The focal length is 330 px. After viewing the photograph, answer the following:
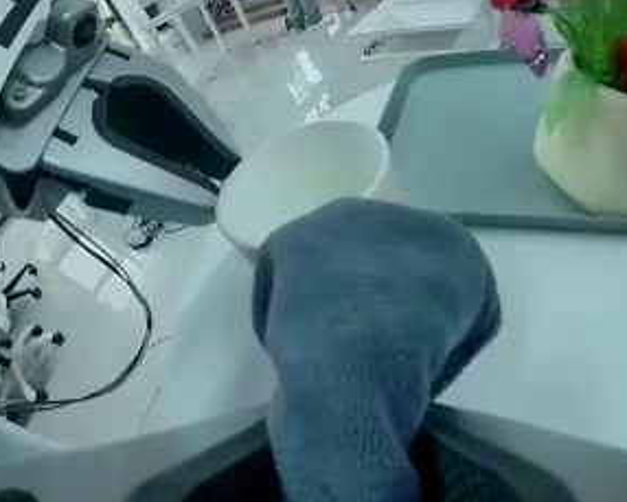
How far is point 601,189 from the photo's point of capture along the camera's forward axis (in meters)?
0.139

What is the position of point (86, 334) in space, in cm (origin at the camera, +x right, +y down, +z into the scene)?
(-104.6, 38.5, 137.6)

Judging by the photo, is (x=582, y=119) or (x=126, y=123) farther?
(x=126, y=123)

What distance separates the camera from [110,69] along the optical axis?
15.2 centimetres

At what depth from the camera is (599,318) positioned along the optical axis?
0.427ft

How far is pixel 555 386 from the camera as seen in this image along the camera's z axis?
12.4cm

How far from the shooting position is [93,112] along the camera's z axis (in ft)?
0.466

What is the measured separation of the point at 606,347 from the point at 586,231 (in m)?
0.071

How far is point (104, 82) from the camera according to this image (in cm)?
14.8

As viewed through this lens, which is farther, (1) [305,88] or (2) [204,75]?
(2) [204,75]

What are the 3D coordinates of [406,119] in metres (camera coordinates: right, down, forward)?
(0.084, -0.121, 0.282)

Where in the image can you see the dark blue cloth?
[360,318]

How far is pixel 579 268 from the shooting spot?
148 millimetres

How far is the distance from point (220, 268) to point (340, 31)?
277.0 centimetres

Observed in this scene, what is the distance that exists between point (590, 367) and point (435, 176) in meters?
0.160

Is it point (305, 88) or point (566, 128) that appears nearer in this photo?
point (566, 128)

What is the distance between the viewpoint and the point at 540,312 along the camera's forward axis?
14.6 cm

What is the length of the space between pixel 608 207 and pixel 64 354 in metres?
1.879
